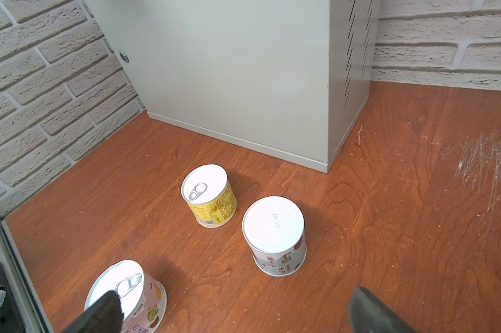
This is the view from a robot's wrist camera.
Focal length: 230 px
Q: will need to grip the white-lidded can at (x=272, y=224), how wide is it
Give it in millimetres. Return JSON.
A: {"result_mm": 68}
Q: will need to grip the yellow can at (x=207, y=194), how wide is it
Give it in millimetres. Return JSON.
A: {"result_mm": 66}
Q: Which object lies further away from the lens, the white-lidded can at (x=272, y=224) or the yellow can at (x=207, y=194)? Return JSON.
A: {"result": "yellow can"}
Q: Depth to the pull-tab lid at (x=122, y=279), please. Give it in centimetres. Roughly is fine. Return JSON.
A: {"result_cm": 29}
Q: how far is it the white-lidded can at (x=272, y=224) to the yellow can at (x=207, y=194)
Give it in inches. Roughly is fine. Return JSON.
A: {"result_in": 4}
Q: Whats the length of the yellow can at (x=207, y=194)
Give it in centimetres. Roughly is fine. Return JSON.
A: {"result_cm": 10}
